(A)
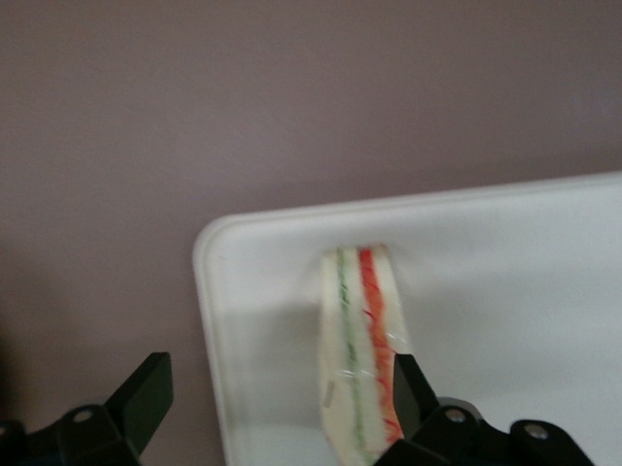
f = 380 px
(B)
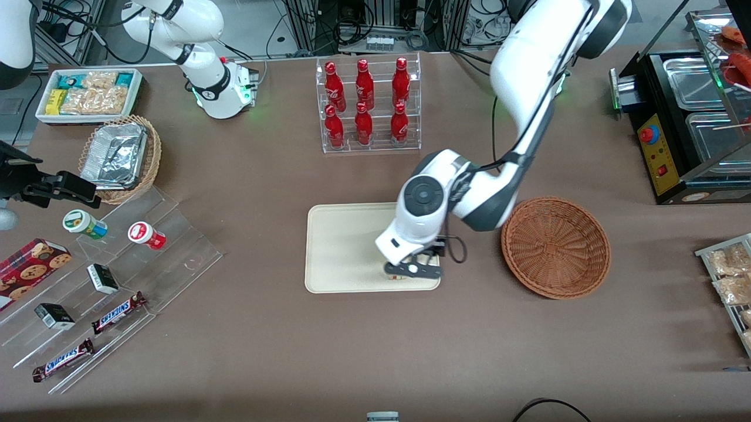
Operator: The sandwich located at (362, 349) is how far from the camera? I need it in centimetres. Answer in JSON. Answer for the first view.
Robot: {"estimate_cm": 23.5}
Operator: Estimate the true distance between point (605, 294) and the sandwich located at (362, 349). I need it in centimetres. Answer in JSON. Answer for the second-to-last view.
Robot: {"estimate_cm": 21.6}
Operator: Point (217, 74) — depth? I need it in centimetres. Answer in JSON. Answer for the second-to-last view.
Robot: {"estimate_cm": 28.0}
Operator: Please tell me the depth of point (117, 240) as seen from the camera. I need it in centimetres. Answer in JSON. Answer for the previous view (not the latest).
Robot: {"estimate_cm": 29.4}
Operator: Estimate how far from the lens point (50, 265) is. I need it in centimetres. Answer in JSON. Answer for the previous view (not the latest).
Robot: {"estimate_cm": 29.5}
